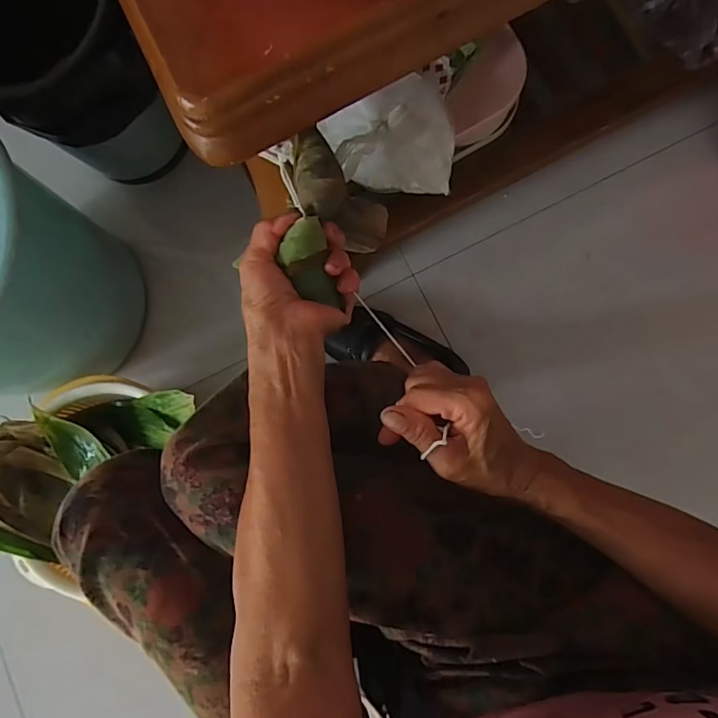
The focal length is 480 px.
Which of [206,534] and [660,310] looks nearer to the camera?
[206,534]

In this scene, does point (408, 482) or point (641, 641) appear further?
point (408, 482)

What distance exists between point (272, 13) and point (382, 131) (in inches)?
10.75

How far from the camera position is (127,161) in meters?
0.746

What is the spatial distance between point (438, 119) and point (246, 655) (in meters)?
0.538

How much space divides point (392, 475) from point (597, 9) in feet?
2.212

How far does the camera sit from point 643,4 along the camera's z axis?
2.009 ft

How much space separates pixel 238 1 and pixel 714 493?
33.61 inches

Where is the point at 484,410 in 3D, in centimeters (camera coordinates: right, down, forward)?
(7.8, 3.2, 30.3)

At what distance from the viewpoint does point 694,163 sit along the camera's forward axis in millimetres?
674

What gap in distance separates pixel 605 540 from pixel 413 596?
0.127 metres

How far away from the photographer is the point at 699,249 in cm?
71.8

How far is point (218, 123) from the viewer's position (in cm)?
30.0

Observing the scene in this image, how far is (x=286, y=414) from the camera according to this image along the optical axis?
1.020 feet

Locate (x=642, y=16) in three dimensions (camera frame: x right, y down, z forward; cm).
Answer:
(36.1, -43.7, 61.7)

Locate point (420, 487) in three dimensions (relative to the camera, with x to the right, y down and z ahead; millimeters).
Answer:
(44, 94, 352)

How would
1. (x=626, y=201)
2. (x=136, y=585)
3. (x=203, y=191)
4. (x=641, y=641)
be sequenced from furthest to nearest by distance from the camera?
1. (x=203, y=191)
2. (x=626, y=201)
3. (x=136, y=585)
4. (x=641, y=641)

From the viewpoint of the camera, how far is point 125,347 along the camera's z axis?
2.345 ft

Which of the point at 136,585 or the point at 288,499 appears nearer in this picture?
the point at 288,499

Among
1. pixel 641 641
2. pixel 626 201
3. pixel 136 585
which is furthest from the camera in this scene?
pixel 626 201

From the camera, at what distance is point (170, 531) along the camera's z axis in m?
0.352

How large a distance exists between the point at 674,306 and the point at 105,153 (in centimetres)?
88.5

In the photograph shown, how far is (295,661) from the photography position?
0.252 meters
